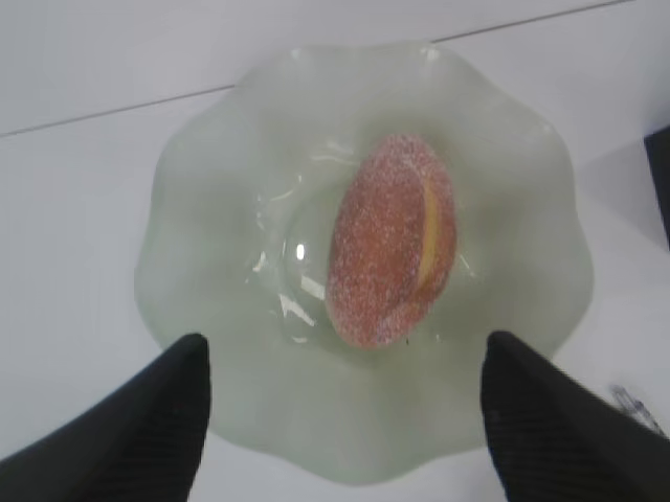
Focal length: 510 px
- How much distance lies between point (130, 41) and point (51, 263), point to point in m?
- 0.144 meters
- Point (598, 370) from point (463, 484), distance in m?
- 0.100 meters
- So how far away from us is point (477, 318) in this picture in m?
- 0.294 meters
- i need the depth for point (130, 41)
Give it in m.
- 0.320 meters
